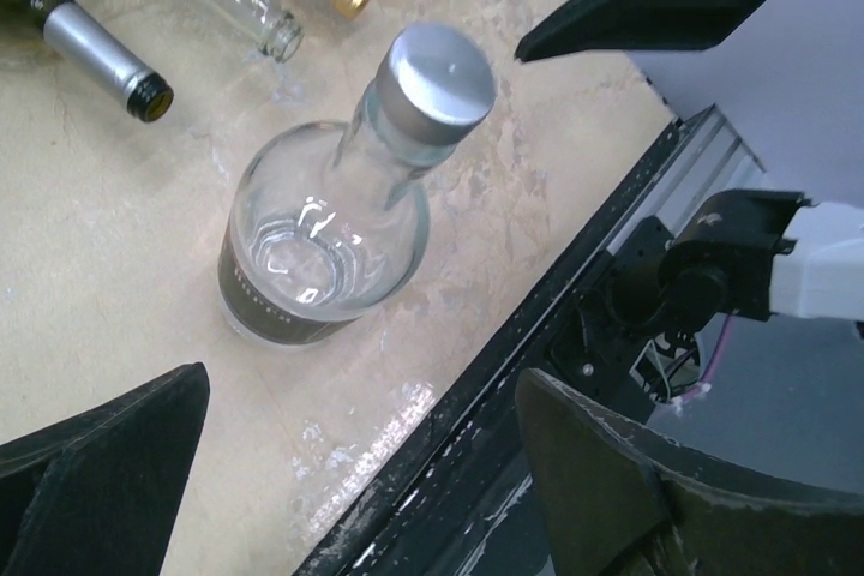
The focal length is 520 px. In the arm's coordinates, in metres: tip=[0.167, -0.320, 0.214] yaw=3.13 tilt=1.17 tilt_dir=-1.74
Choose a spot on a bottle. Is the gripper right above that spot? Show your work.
Bottle: at (329, 216)
Spot straight below the gripper: (262, 416)
Offset right in the image ≈ -0.001 m
Offset up in the image ≈ 0.070 m
Image right, in the arm's axes = (cos(yaw), sin(yaw)) = (cos(3.13), sin(3.13)) = (-1.000, 0.012)
Image up, in the arm's axes = (-sin(yaw), cos(yaw)) = (-0.012, -1.000)
Move = offset right · image right + offset up · image up = -0.001 · (-1.000, 0.012) + 0.070 · (-0.012, -1.000) = (0.000, -0.070) m
New position = tip + move = (0.167, -0.320) + (0.000, -0.070) = (0.167, -0.390) m
Length of the move = √(0.000² + (-0.070)²) = 0.070 m
Lined up (within 0.02 m)? 0.070 ≥ 0.02, so no
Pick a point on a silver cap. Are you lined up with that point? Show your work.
Silver cap: at (435, 84)
Spot straight below the gripper: (262, 416)
Offset right in the image ≈ 0.007 m
Offset up in the image ≈ 0.074 m
Image right, in the arm's axes = (cos(yaw), sin(yaw)) = (cos(3.13), sin(3.13)) = (-1.000, 0.012)
Image up, in the arm's axes = (-sin(yaw), cos(yaw)) = (-0.012, -1.000)
Move = offset right · image right + offset up · image up = 0.007 · (-1.000, 0.012) + 0.074 · (-0.012, -1.000) = (-0.008, -0.074) m
New position = tip + move = (0.167, -0.320) + (-0.008, -0.074) = (0.159, -0.394) m
Length of the move = √((-0.008)² + (-0.074)²) = 0.074 m
Lined up (within 0.02 m)? 0.074 ≥ 0.02, so no
